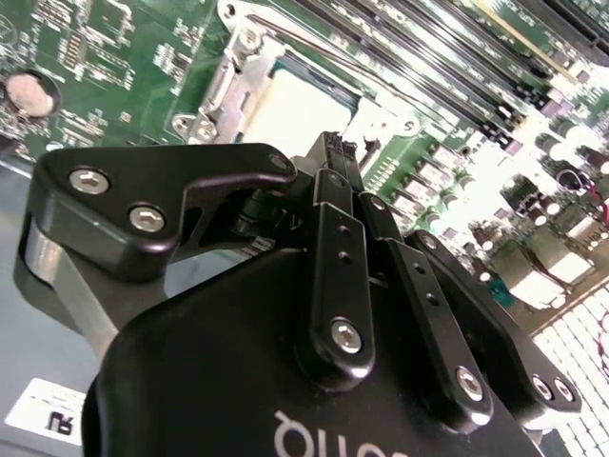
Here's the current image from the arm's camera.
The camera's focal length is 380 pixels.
The camera is separated from the cpu at <295, 115> by 175 millimetres.
Comparing point <331, 185> and point <47, 228>, the smaller distance from the camera belongs to point <47, 228>.
Of point <431, 249> and point <92, 128>, the one sitting further away is point <92, 128>.
The z-distance from the camera to point <147, 49> is 169 millimetres.
